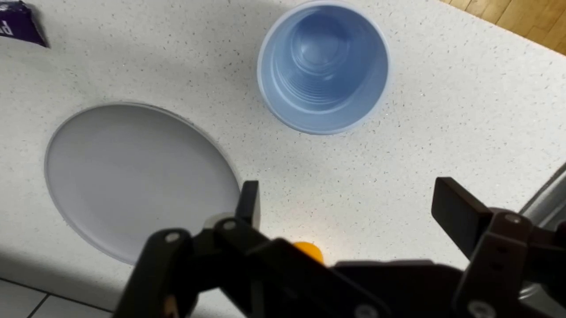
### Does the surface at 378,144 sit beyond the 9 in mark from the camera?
Yes.

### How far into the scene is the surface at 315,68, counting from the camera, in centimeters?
The camera is 34 cm from the surface at 315,68.

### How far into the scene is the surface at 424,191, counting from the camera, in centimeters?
Depth: 41 cm.

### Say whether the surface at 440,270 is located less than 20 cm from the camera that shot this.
Yes.

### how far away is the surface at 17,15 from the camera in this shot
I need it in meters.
The camera is 0.33 m from the surface at 17,15.

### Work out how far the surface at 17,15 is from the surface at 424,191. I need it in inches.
About 20 in apart.

